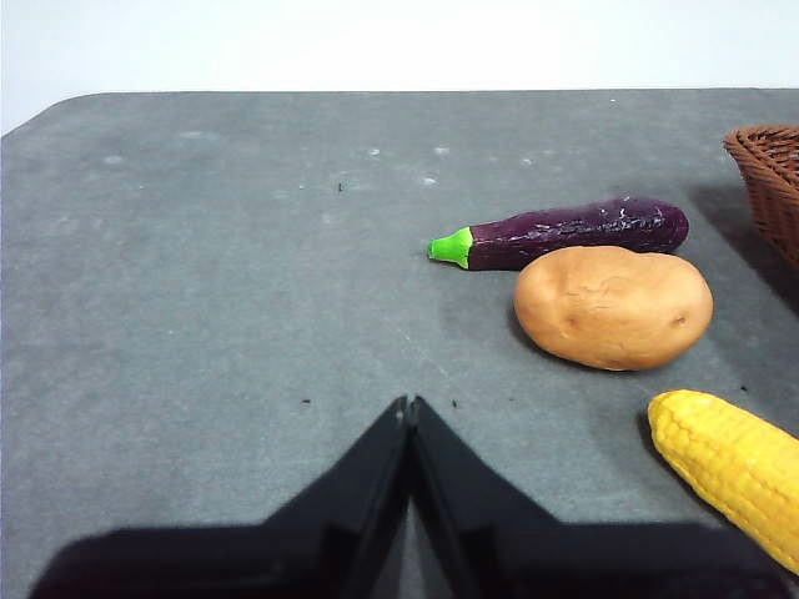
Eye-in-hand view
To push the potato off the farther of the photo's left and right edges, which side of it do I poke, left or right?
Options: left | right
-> right
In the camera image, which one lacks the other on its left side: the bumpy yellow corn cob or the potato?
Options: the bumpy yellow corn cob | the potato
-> the potato
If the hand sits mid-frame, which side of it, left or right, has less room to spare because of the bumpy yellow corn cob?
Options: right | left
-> right
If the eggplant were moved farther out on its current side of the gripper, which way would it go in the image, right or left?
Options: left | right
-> right
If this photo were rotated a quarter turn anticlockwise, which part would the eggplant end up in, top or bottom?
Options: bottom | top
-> top
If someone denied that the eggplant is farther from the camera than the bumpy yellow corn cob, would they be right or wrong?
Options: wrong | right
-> wrong
